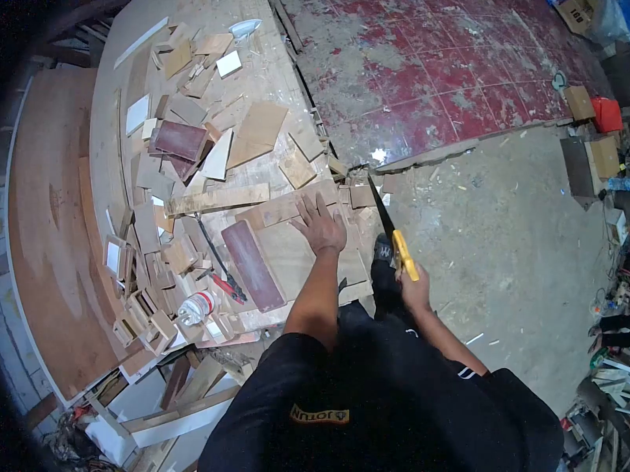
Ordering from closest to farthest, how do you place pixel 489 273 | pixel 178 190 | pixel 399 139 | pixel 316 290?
1. pixel 316 290
2. pixel 178 190
3. pixel 399 139
4. pixel 489 273

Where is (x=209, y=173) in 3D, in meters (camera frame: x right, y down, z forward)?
(-0.329, -0.192, 0.683)

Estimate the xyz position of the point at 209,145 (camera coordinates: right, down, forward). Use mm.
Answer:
(-349, -287, 692)

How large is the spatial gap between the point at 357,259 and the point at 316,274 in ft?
0.64

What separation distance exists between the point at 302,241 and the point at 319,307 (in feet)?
0.98

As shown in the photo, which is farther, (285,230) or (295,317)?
(285,230)

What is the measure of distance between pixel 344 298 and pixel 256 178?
0.44 meters

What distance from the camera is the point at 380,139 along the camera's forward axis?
115.4 cm

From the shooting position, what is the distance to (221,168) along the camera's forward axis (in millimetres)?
673

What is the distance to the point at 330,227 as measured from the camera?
2.030ft

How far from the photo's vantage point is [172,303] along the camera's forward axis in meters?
0.80

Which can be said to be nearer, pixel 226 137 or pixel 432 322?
pixel 432 322

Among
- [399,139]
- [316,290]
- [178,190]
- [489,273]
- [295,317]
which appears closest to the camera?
[295,317]

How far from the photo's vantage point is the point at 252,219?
2.230 feet

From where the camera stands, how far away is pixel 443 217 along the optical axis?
4.168ft

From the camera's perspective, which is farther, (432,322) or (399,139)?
(399,139)

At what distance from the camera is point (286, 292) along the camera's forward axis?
689 millimetres

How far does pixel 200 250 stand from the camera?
0.74 meters

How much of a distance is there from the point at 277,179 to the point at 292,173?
0.201 ft

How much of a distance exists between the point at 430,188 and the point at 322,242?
3.092 feet

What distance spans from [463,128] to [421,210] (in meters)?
0.55

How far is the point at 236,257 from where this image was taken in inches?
27.34

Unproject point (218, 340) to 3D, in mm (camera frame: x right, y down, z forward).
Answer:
(-366, 371, 780)
